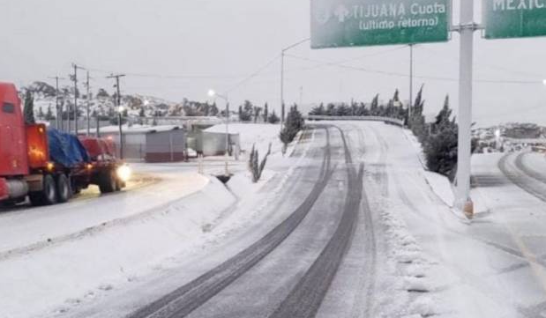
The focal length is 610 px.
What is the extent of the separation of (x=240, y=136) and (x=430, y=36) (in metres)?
56.8

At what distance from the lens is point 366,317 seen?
24.3ft

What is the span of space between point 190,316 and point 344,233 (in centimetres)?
810

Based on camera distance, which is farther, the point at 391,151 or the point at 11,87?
the point at 391,151

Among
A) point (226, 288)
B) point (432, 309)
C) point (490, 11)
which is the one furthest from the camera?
point (490, 11)

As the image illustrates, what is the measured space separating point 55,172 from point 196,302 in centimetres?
1518

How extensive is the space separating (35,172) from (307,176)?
50.8 ft

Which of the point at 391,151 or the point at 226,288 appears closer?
the point at 226,288

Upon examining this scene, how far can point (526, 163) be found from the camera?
68.4 m

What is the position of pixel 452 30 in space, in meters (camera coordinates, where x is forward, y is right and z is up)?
(18.69, 5.50, 3.96)

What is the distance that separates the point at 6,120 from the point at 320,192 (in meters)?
12.9

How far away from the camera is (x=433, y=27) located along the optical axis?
18.9 m

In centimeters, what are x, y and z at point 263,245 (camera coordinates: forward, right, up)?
(1327, -21, -188)

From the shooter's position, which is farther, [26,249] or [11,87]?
[11,87]

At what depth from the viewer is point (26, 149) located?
2017cm

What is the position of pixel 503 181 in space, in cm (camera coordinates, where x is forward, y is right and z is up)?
(3892, 1458, -139)

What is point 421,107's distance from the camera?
243 ft

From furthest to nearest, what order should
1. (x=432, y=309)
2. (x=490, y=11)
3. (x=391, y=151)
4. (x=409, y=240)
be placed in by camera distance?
(x=391, y=151), (x=490, y=11), (x=409, y=240), (x=432, y=309)

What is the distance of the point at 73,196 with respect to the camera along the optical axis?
2478 cm

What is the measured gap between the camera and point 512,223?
17.1 meters

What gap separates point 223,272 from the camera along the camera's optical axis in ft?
33.5

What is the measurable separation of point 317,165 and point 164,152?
27.5 m

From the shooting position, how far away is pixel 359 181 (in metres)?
30.2
